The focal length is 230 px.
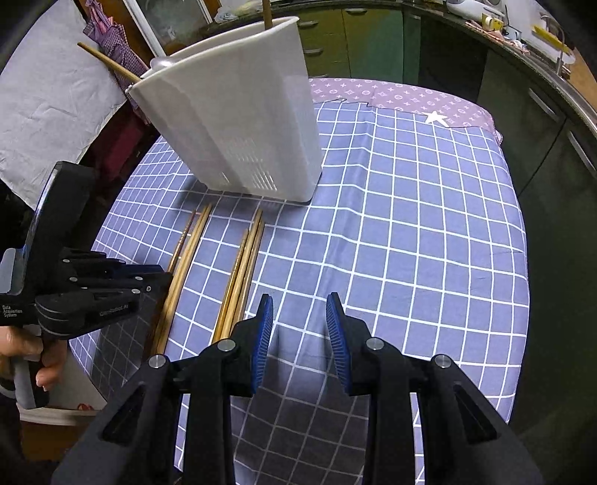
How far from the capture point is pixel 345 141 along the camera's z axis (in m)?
0.245

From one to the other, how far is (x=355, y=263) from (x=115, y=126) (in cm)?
143.5

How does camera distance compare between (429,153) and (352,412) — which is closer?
(352,412)

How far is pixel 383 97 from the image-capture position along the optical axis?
0.276m

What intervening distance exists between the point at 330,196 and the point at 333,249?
54 millimetres

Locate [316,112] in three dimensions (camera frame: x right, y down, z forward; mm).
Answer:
(28, -186, 281)

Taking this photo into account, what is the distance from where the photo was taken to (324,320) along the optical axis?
0.560 feet

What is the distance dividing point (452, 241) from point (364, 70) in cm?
168.4

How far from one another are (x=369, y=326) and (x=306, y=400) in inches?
2.98

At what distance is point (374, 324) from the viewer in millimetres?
161

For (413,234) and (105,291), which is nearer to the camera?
(105,291)

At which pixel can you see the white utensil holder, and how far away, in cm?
[239, 124], 14.0 cm

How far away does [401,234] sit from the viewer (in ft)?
0.610

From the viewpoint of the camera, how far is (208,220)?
0.782 ft

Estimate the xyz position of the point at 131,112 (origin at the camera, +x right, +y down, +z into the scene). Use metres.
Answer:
(-0.980, -0.791, 0.922)

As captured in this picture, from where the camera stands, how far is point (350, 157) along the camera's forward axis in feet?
0.762

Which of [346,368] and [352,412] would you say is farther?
[352,412]

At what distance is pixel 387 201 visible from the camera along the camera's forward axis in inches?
7.98
